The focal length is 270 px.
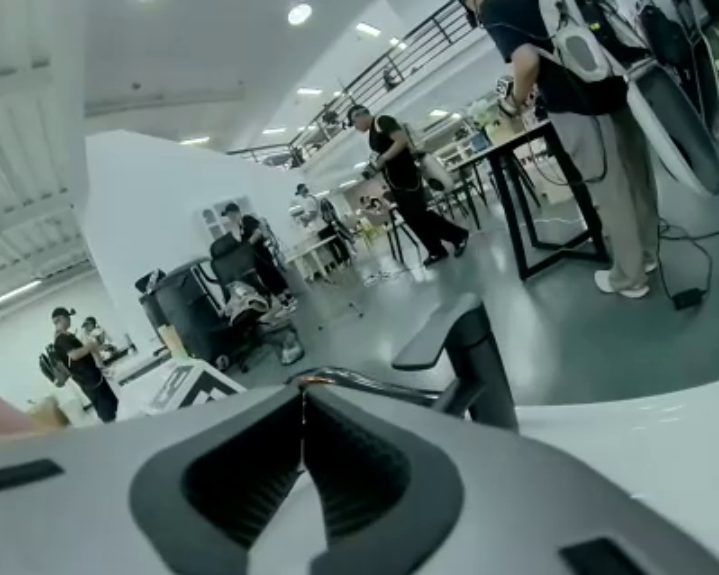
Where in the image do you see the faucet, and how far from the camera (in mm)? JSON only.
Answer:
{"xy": [476, 363], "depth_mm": 202}

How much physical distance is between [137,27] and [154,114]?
7.811 feet

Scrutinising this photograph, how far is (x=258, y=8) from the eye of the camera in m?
3.33

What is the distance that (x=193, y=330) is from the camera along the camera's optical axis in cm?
211.9

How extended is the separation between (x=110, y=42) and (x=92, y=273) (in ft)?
14.02

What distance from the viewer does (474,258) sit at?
219.1cm

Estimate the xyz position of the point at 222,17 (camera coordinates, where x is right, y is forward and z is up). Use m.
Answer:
(-2.351, 3.136, 5.048)

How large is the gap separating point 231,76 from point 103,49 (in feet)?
9.91

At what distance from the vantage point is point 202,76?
431.1 centimetres

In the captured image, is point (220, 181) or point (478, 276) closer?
point (478, 276)

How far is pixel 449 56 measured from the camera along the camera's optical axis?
3.99 m

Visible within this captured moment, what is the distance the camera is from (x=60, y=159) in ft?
4.43

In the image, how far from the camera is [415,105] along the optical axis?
5.04 meters

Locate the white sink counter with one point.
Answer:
[710,431]

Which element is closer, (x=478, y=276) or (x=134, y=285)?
(x=478, y=276)

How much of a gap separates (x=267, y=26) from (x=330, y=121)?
8.815 ft

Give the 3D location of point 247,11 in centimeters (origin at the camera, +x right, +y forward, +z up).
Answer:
(-190.4, 329.2, 525.2)

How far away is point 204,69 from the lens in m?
4.13

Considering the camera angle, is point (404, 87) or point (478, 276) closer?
point (478, 276)
